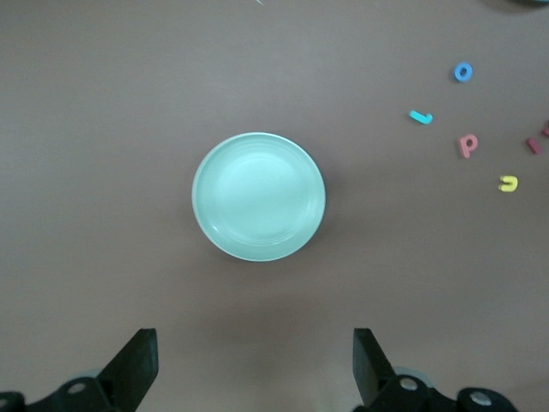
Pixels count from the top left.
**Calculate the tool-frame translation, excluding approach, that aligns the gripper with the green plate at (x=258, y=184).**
1.9cm to the left, 6.9cm up

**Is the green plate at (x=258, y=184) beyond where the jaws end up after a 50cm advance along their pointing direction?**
no

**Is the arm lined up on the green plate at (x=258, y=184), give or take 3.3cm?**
no

